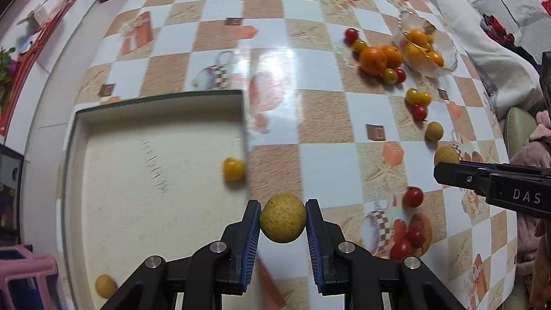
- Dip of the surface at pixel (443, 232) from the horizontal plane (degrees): 0°
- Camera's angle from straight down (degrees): 18°
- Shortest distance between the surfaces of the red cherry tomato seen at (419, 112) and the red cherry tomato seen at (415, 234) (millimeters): 136 mm
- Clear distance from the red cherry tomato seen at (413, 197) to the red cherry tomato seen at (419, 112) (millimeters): 95 mm
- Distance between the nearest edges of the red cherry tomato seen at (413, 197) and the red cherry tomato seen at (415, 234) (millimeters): 23 mm
